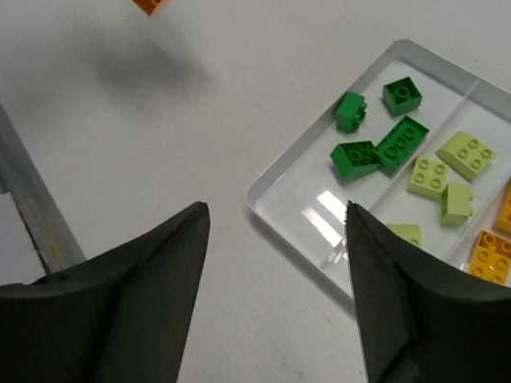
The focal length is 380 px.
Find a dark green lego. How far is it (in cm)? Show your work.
Location: (402, 95)
Edges: (386, 104), (416, 88)
Apparent size = √((416 − 386)² + (104 − 88)²) = 34 px
True size ≈ 3.8 cm
Distance from the camera = focal length × true size / apparent size = 380 × 3.8 / 34 = 42.5 cm
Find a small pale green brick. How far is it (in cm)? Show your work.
Location: (427, 180)
Edges: (423, 195), (433, 161)
Apparent size = √((433 − 423)² + (195 − 161)²) = 35 px
True size ≈ 3.5 cm
Distance from the camera = focal length × true size / apparent size = 380 × 3.5 / 35 = 38.0 cm
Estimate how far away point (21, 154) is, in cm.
48.8
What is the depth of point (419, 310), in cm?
6.4
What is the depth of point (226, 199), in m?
0.42
